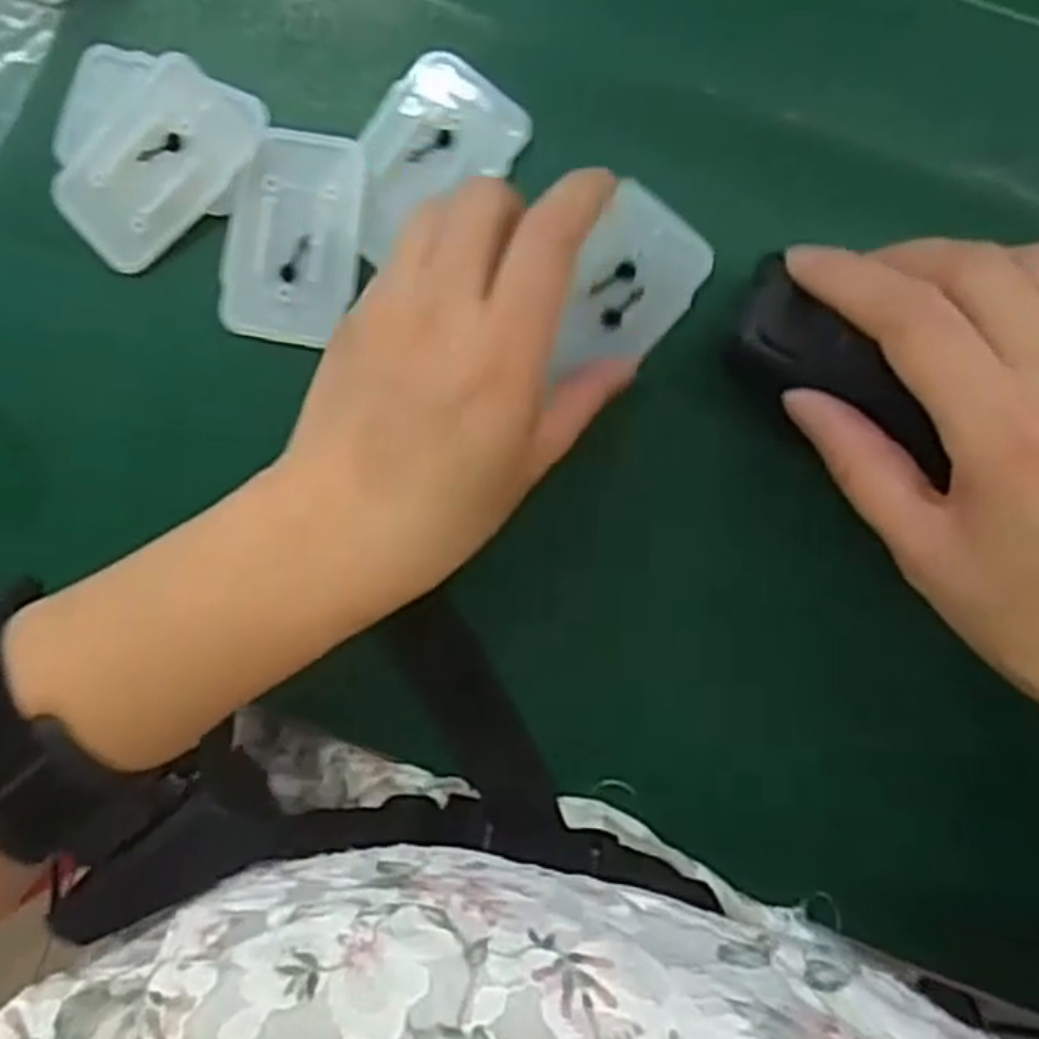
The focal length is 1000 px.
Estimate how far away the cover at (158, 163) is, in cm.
33.8
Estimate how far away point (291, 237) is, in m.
0.335
